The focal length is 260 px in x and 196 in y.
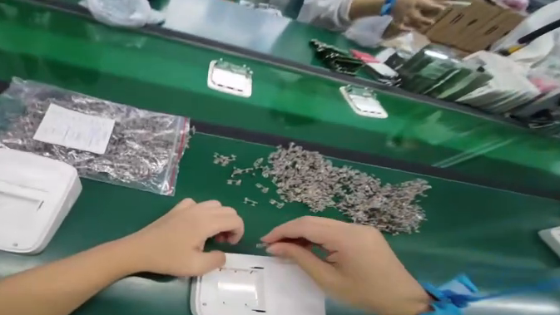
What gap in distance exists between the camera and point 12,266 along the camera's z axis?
15.6 cm

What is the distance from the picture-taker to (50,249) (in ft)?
0.62

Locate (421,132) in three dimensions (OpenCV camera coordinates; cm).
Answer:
(44.7, -8.6, 121.9)

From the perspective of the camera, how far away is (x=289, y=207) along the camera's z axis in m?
0.41

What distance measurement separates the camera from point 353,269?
21.5cm

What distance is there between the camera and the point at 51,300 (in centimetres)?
13.1

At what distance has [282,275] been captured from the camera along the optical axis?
27.1 centimetres

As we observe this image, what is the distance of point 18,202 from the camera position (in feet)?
0.59

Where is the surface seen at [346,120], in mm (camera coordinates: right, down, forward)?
(264, -201, 1484)

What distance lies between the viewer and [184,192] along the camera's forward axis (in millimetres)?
369

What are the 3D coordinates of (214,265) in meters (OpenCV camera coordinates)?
(-0.051, 0.127, 0.216)

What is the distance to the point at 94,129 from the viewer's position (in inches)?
11.42
